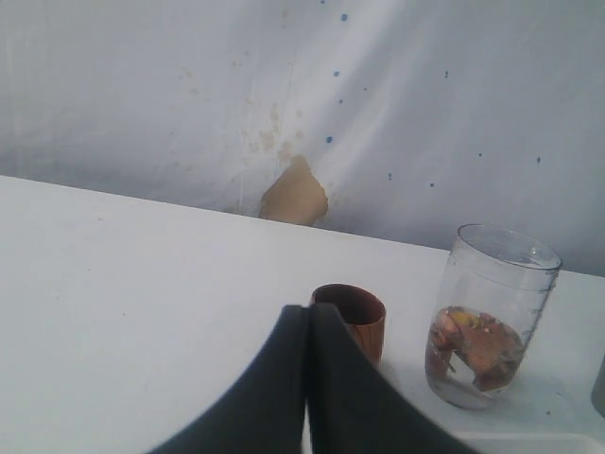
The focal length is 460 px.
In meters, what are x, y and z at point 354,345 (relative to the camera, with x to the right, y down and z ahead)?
(0.011, 0.028, 0.094)

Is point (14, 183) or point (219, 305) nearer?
point (219, 305)

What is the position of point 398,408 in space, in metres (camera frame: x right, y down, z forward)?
(0.015, 0.031, 0.072)

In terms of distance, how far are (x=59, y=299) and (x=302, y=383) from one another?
0.457 m

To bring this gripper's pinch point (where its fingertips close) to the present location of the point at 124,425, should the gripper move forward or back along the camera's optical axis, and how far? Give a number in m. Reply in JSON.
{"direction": "forward", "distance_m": 0.221}

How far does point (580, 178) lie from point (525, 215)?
0.100 m

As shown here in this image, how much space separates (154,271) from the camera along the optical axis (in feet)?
1.803

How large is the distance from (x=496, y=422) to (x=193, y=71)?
61.6 cm

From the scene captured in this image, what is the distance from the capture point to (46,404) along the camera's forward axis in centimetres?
34.6

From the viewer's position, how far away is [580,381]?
488 mm

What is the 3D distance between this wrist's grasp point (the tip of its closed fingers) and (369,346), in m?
0.285

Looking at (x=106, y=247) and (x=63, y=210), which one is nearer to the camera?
(x=106, y=247)

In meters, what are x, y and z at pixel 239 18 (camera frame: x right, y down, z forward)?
(-0.093, -0.282, 0.702)

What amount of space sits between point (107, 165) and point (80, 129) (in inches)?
2.75

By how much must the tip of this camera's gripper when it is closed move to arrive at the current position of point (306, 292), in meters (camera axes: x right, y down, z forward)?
(0.005, 0.072, 0.443)

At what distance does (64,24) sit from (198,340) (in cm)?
55.6

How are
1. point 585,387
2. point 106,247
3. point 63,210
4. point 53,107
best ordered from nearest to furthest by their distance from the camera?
point 585,387 < point 106,247 < point 63,210 < point 53,107

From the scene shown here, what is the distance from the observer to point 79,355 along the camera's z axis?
1.315 feet

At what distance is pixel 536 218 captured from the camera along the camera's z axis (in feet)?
2.553

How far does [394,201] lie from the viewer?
78.3 cm

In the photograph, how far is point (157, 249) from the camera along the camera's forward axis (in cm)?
60.4

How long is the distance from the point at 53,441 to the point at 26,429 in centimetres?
2.2

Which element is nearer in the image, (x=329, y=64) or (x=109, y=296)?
(x=109, y=296)

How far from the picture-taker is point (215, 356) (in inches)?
16.85

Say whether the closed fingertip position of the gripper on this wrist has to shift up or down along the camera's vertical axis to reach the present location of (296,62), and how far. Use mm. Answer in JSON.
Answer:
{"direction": "up", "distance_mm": 254}

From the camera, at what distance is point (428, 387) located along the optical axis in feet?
1.436

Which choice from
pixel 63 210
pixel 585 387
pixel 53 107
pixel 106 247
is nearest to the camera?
pixel 585 387
